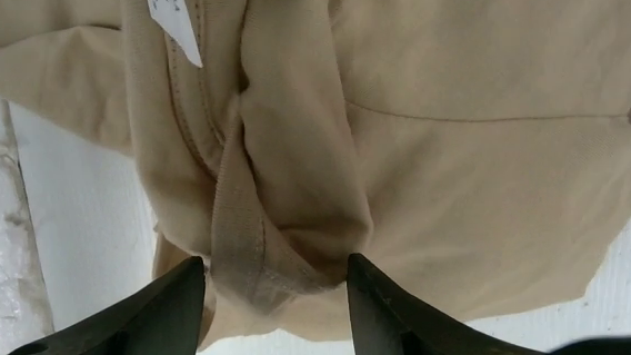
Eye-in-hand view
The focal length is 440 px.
**Question:** With 4 centimetres more along my pointing direction, would I still be short of the label near (180, 32)? (Y/N)
**Answer:** N

**Question:** Relative to the TCP, is the label near (180, 32) off to the right? (Y/N)
**Answer:** N

